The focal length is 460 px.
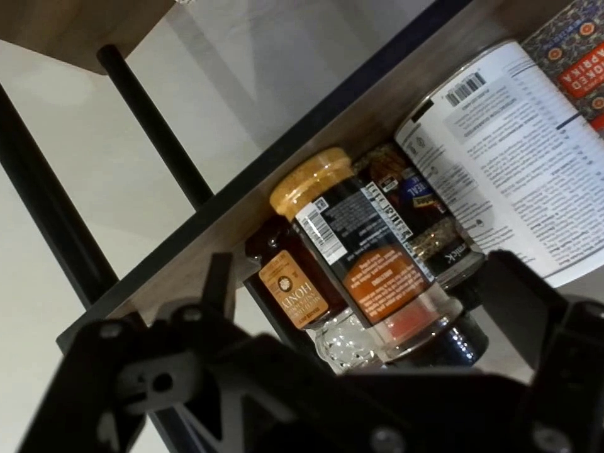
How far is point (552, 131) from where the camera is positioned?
0.278 m

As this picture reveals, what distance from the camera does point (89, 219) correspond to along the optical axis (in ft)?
2.346

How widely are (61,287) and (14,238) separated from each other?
12.4 cm

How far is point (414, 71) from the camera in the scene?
241mm

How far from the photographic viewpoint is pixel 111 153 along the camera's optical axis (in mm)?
697

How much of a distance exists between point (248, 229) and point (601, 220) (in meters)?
0.212

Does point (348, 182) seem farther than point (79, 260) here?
No

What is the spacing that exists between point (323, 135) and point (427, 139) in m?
0.096

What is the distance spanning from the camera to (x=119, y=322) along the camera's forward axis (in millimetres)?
107

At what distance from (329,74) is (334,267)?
424mm

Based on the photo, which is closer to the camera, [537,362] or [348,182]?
[537,362]

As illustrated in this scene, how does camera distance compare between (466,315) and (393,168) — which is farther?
(393,168)

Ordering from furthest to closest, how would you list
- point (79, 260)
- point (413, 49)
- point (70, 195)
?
point (70, 195) > point (79, 260) > point (413, 49)

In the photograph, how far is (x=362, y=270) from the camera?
254 millimetres

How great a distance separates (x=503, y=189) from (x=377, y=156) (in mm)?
89

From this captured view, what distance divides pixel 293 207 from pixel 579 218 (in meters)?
0.162

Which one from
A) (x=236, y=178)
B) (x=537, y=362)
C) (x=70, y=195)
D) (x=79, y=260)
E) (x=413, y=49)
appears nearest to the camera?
(x=537, y=362)

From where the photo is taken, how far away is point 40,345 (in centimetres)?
79.2

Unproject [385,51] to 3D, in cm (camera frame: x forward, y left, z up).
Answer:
(21.4, -3.8, 8.0)

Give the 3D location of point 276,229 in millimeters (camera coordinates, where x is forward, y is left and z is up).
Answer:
(332, 19, -2)

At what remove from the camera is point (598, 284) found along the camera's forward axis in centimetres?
56.0

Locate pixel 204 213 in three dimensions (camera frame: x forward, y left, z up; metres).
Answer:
(0.257, 0.055, 0.007)

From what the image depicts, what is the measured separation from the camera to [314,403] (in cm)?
8.0
